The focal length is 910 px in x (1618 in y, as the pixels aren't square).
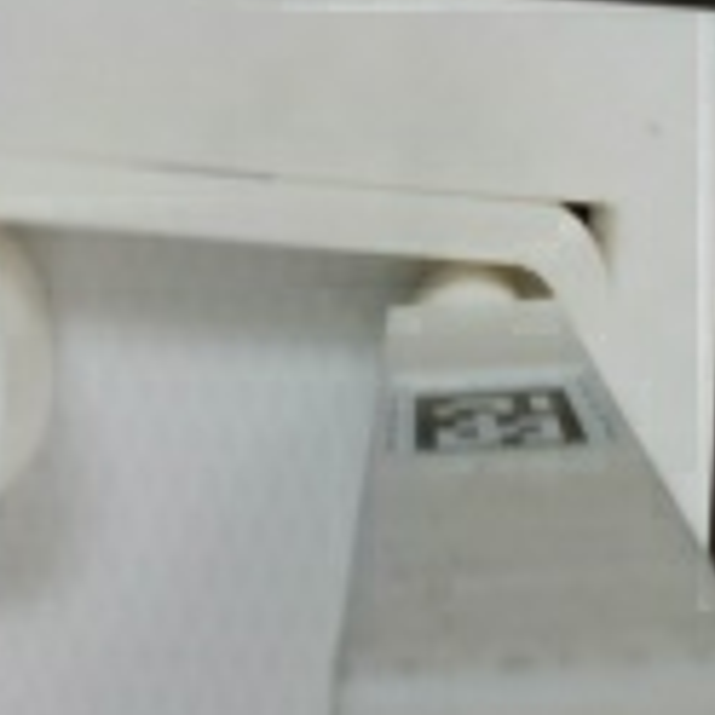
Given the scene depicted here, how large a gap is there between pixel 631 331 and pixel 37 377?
115 mm

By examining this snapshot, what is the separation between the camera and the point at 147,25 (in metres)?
0.165

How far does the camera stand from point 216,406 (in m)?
0.197

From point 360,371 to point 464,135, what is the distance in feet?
0.141

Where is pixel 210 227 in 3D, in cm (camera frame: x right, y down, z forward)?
(-2.6, -1.3, 16.8)

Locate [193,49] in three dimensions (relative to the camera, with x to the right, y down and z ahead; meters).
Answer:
(-0.028, -0.030, 0.165)

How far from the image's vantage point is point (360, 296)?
19.2cm

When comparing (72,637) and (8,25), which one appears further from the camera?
(72,637)

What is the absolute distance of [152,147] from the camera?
0.549ft

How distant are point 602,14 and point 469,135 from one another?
0.027m

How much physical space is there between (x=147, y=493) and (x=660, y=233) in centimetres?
11.0

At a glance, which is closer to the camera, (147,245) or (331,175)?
(331,175)

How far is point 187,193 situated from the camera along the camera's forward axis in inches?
6.61

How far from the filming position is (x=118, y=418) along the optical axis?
0.199 meters

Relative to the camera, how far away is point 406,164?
165 mm

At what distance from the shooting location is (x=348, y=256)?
19.1 cm

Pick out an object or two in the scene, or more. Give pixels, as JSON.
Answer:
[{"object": "leg", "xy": [544, 660]}]
